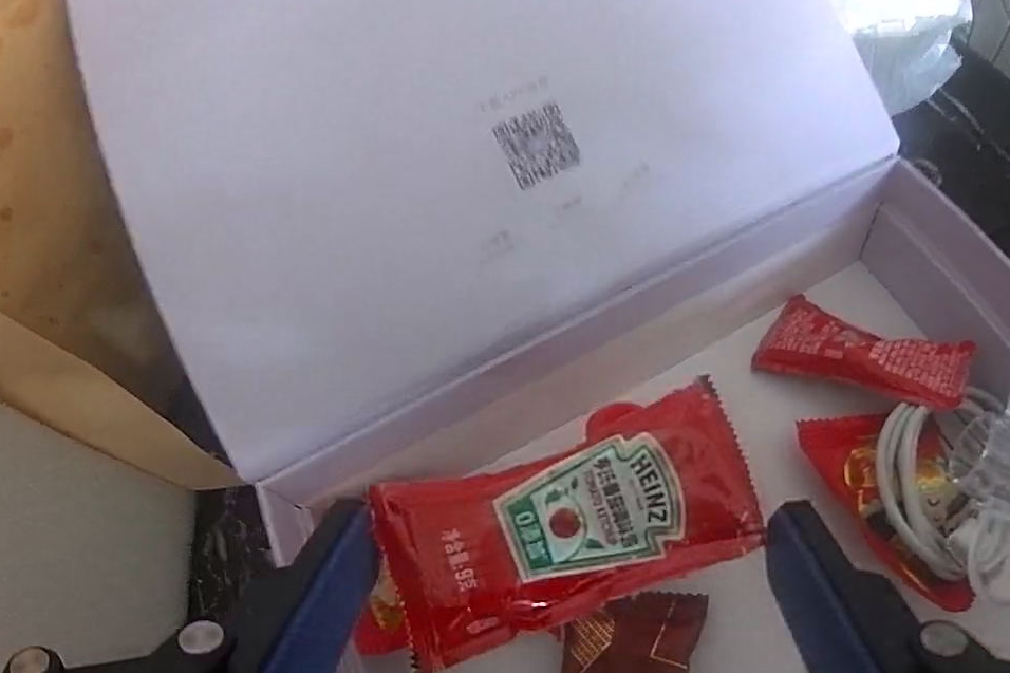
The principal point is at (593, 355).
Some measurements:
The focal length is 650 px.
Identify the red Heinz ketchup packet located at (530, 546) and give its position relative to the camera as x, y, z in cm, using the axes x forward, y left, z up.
(11.1, 0.8, -3.9)
